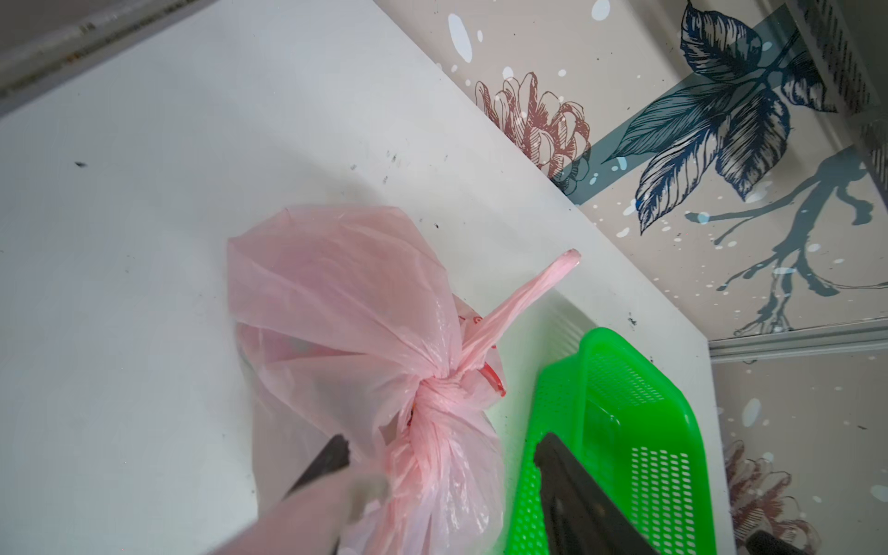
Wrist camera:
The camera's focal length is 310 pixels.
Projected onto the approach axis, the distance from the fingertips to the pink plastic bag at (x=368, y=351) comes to 7.3 cm.
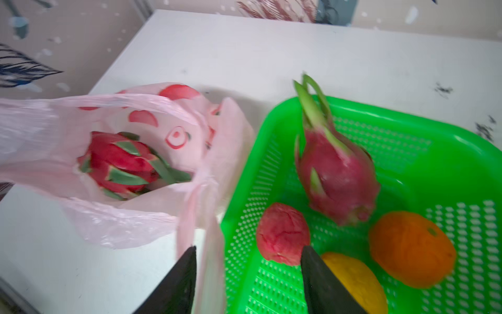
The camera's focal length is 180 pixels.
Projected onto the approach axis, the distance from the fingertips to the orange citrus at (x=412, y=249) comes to 6.3 cm.
